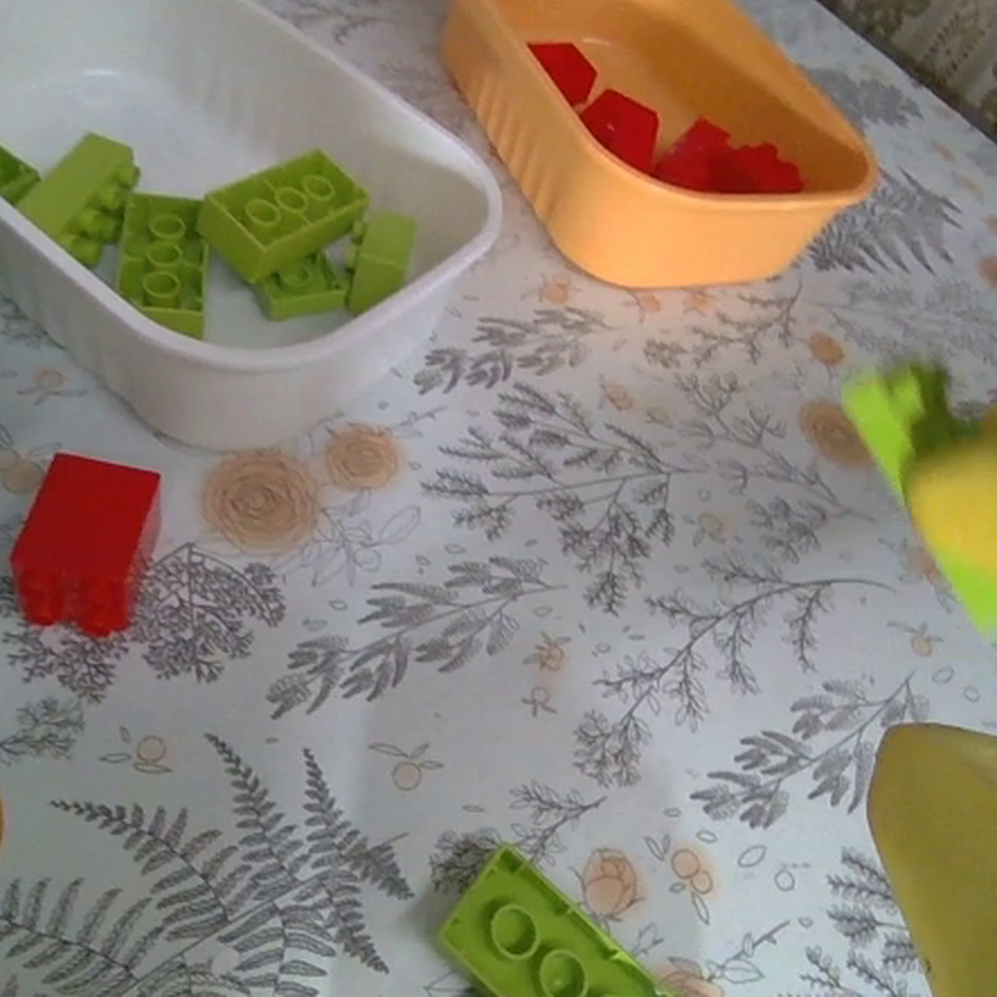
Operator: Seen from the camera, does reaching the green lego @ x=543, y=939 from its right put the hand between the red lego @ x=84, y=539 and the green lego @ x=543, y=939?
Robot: no
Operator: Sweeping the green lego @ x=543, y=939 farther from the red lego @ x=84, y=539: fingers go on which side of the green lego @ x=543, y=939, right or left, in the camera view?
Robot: left
